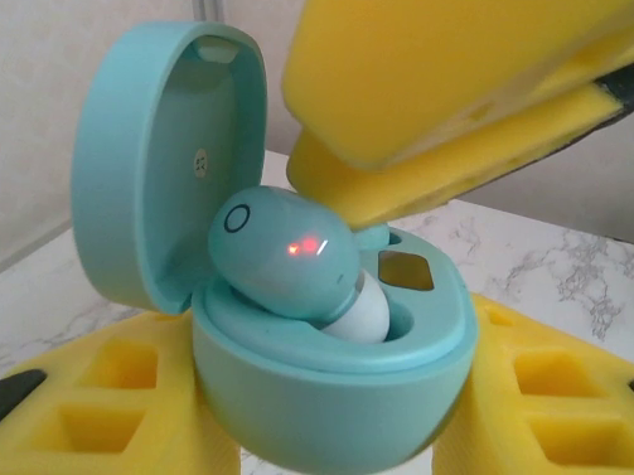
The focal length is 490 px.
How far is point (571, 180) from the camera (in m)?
0.67
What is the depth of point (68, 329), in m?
0.47
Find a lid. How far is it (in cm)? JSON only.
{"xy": [127, 209], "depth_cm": 6.1}
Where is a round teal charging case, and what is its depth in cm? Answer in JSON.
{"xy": [288, 406], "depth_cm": 6.1}
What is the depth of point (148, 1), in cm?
68.7
